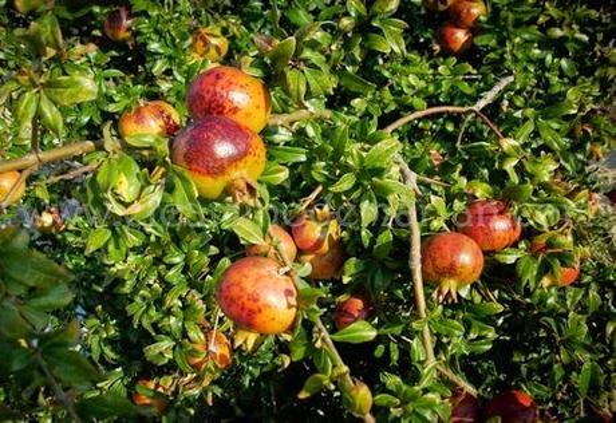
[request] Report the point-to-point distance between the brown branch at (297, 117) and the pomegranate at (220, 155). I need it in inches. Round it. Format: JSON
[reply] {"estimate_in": 6}
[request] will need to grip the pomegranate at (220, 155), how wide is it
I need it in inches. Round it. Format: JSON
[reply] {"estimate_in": 3}
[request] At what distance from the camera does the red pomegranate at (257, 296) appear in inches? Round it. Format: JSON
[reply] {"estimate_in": 28}
